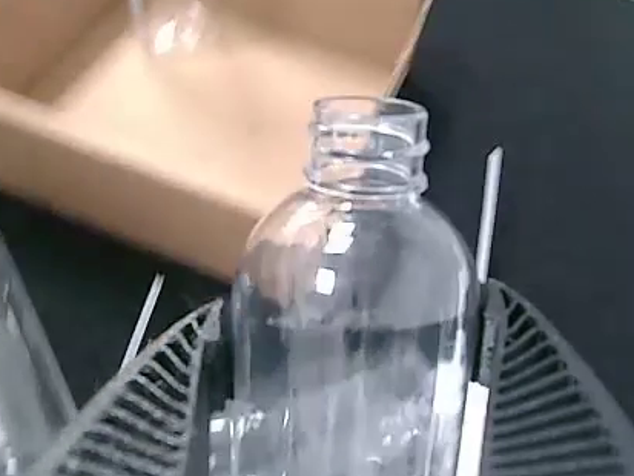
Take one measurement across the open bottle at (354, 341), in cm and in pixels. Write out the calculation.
Actual size ≈ 4.1 cm
Edges: (232, 332), (466, 350)
Size in the image = sqrt((466 - 232)^2 + (350 - 332)^2) = 235 px
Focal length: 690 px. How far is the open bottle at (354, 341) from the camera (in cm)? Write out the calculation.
Depth = focal length * actual size / size in the image = 690 * 4.1 / 235 = 12.0 cm
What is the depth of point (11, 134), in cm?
23.3
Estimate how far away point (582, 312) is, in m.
0.27
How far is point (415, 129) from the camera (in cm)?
11.8
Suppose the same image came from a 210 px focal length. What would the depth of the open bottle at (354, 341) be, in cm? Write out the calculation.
Depth = focal length * actual size / size in the image = 210 * 4.1 / 235 = 3.7 cm
